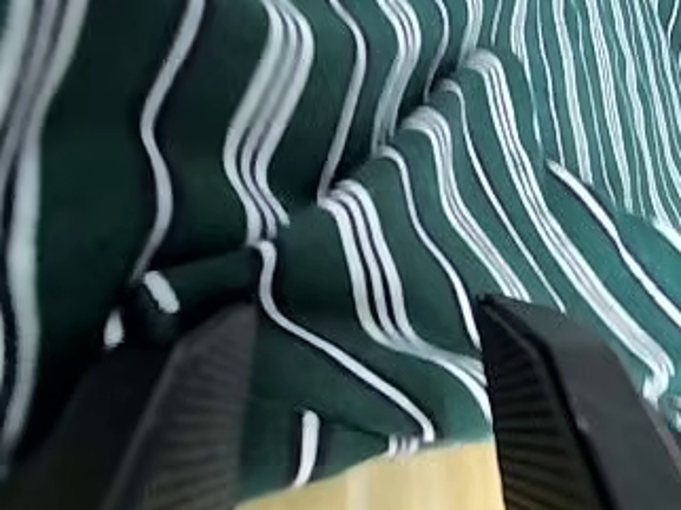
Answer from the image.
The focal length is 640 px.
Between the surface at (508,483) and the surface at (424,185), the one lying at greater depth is the surface at (424,185).
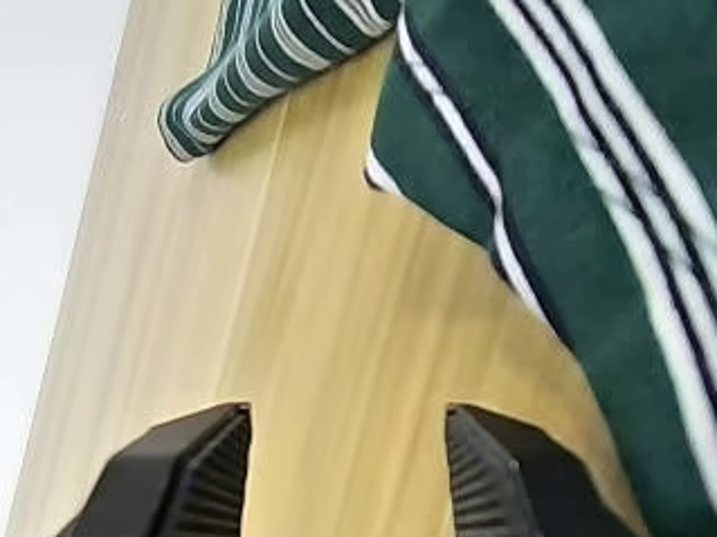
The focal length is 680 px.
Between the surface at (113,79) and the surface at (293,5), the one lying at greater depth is the surface at (113,79).
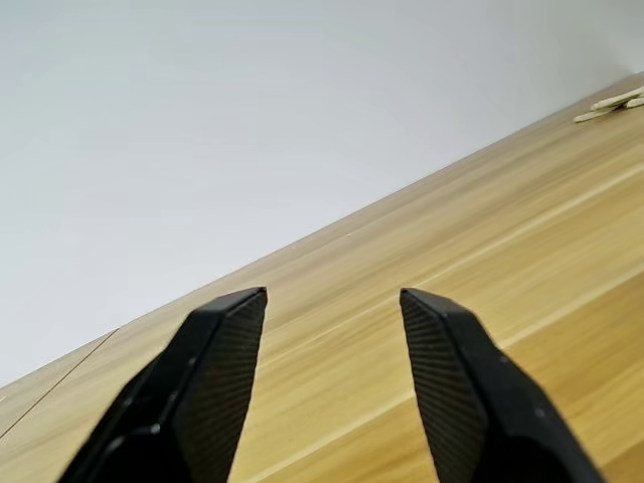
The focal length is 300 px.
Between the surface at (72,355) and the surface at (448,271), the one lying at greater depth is the surface at (72,355).
